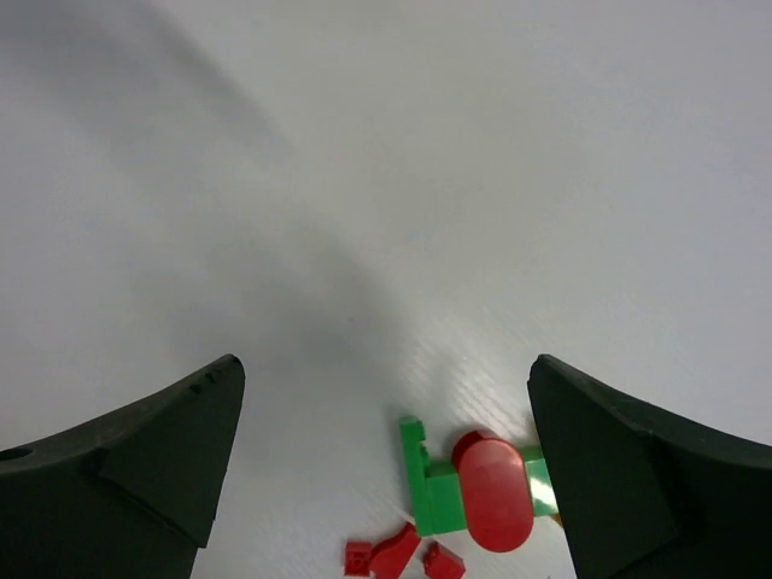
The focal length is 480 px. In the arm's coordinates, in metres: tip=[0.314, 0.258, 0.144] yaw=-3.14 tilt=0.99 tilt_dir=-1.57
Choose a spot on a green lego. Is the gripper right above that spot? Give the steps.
Green lego: pixel (543, 495)
Where the gripper would land: (388, 366)
Gap right in the image ≈ 0.087 m
Gap up in the image ≈ -0.073 m
Image right, in the arm's axes = (cos(yaw), sin(yaw)) = (cos(-3.14), sin(-3.14)) = (-1.000, -0.002)
Image up, in the arm's axes = (-sin(yaw), cos(yaw)) = (0.002, -1.000)
Move = gap right × image right + gap up × image up = 0.087 × (-1.000, -0.002) + (-0.073) × (0.002, -1.000) = (-0.087, 0.073) m
Target = tip + move = (0.314, 0.258) + (-0.087, 0.073) = (0.227, 0.331) m
Distance to move = √((-0.087)² + 0.073²) = 0.114 m
Lined up (within 0.02 m)? 0.114 ≥ 0.02, so no
